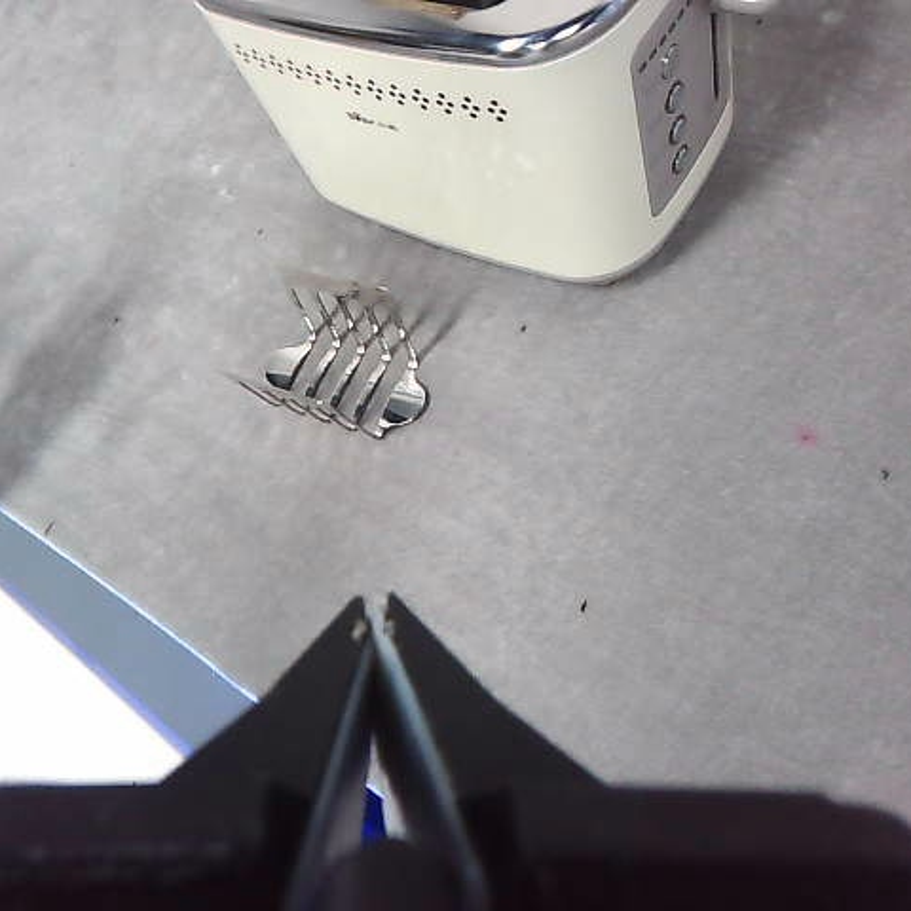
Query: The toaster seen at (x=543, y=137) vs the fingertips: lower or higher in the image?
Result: higher
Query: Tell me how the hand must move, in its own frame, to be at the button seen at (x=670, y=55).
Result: 12.6 centimeters to the right, 9.7 centimeters up, 30.1 centimeters forward
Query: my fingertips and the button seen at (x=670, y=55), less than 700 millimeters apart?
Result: yes
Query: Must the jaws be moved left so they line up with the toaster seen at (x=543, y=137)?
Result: no
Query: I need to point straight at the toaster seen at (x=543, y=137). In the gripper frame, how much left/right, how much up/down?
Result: 7.3 centimeters to the right, 6.5 centimeters up
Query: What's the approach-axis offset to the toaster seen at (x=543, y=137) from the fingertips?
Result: 29.5 centimeters
